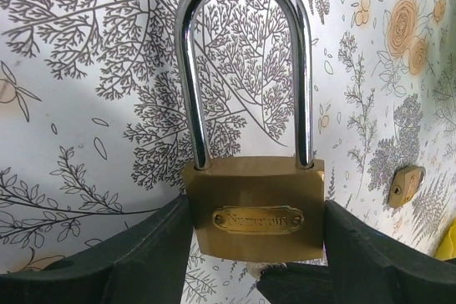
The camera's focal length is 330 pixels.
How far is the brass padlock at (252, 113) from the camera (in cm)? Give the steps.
Real size: about 4.6 cm
Opposite edges: (188, 117), (310, 110)
Apparent size = sqrt((310 - 188)^2 + (117 - 110)^2) = 122 px
Depth = focal length * real size / apparent size = 330 * 4.6 / 122 = 12.4 cm
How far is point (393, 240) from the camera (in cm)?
9.5
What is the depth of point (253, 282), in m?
0.21
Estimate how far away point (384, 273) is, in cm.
7.6
